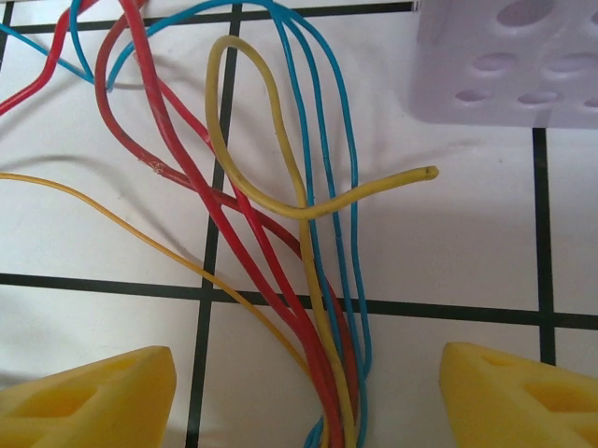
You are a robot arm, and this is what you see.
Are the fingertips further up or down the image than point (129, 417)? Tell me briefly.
The fingertips are further up in the image.

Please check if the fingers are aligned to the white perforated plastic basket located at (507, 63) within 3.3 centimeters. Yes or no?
no

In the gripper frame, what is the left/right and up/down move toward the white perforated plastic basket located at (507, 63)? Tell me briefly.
It's 4.1 centimeters right and 6.9 centimeters up.

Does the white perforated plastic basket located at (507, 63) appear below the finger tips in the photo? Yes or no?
No.

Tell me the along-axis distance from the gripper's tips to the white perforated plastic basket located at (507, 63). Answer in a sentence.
In the pointing direction, the distance still to close between the jaws and the white perforated plastic basket located at (507, 63) is 1.4 centimeters.

